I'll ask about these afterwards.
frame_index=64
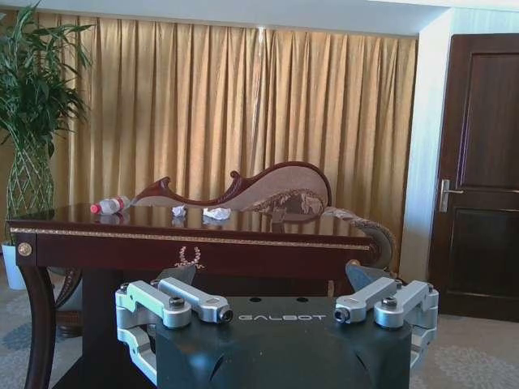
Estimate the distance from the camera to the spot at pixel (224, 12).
I'd say 2.75 metres.
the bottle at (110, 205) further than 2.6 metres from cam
no
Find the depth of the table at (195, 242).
About 1.03 metres.
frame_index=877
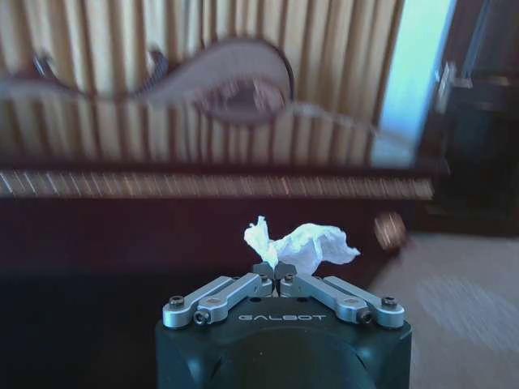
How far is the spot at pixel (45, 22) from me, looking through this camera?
The depth is 2.02 metres.
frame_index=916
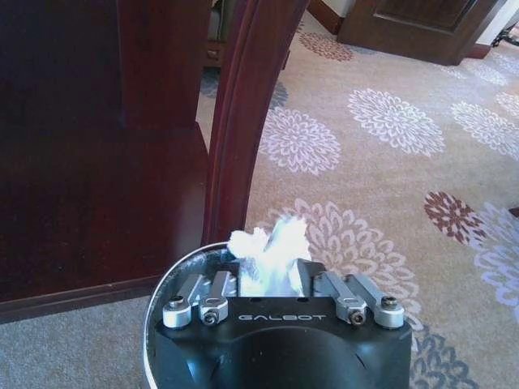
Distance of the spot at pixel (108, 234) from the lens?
I'd estimate 0.58 metres.
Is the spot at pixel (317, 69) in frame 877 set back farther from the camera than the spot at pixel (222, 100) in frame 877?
yes
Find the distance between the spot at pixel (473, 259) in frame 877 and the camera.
Approximately 1.76 metres.
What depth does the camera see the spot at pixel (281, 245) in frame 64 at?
Depth: 1.03 metres.
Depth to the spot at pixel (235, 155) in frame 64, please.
That's 3.11 metres.
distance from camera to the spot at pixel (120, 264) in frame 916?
0.56 metres.
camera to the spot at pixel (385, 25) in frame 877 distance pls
Depth: 2.43 metres.
